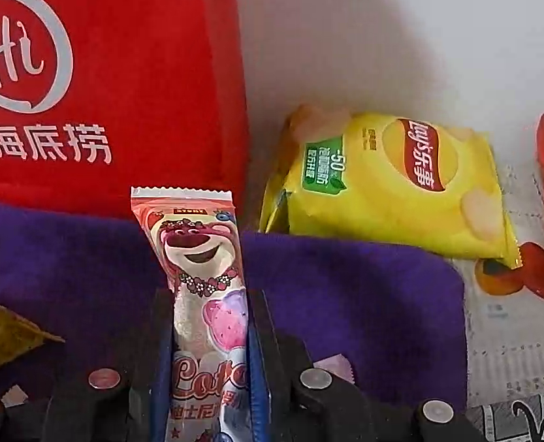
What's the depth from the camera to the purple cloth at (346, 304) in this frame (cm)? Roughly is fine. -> ~23 centimeters.
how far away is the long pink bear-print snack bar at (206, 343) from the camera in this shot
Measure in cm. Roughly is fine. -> ~10 centimeters.
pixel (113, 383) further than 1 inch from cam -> Yes.
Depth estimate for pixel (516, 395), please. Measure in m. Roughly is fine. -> ~0.20 meters.
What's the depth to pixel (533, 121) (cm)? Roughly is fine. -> ~32 centimeters.
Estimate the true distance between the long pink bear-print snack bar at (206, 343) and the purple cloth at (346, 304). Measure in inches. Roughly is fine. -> ~6 inches.
